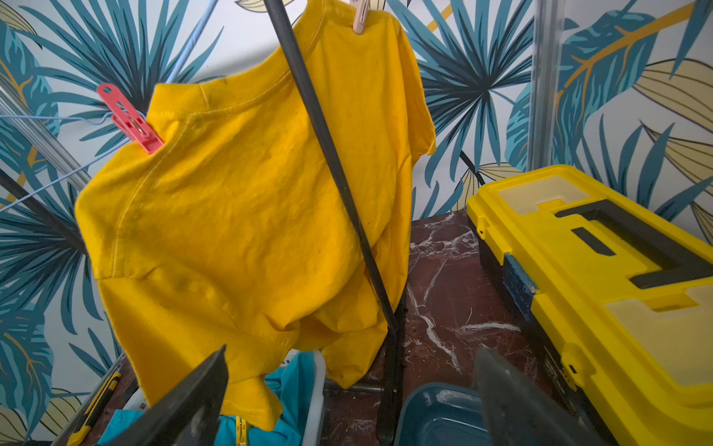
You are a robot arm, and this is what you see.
* **the peach clothespin @ (359, 17) separation from fingertips:** 34.5 centimetres
* **the red-pink clothespin @ (129, 119) separation from fingertips:** 21.7 centimetres
